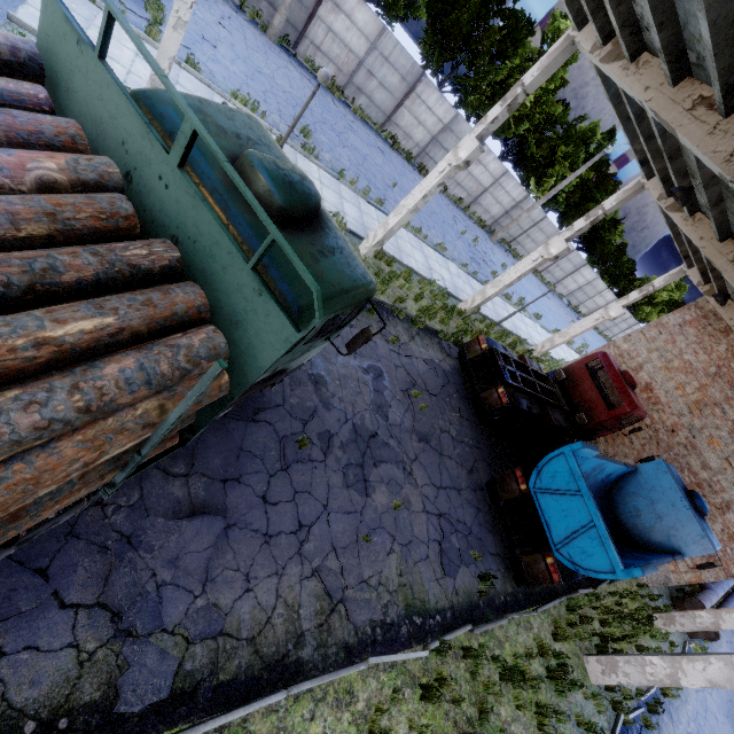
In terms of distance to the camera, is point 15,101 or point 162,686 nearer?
point 15,101

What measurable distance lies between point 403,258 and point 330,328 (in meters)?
10.7

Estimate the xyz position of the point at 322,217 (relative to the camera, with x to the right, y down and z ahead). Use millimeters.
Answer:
(-554, -1878, 4605)

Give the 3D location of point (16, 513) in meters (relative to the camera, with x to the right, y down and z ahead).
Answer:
(-2.19, 0.91, 2.29)

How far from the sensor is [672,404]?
16328mm

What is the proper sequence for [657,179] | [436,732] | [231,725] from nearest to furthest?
[231,725] → [436,732] → [657,179]

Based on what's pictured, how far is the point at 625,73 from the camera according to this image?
7316 mm

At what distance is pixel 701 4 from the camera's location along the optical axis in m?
4.58

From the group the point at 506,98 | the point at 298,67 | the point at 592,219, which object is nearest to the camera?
the point at 506,98

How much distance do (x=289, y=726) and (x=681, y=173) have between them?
14.4m

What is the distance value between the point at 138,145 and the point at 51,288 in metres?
1.47

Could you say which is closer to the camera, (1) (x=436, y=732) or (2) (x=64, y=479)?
(2) (x=64, y=479)

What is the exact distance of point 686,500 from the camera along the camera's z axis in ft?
37.3

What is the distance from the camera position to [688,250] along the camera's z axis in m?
14.0

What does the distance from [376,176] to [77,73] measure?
16880mm

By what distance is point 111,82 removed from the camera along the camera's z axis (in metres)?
2.80

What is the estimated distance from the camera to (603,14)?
24.1ft

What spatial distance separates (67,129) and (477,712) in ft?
34.2

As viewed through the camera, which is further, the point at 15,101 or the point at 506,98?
the point at 506,98

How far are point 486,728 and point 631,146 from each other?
1519 cm

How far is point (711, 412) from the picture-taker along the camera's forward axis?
1531cm

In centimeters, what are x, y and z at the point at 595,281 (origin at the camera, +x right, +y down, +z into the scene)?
(2350, -877, 3769)

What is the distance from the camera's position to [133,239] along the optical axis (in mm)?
2789
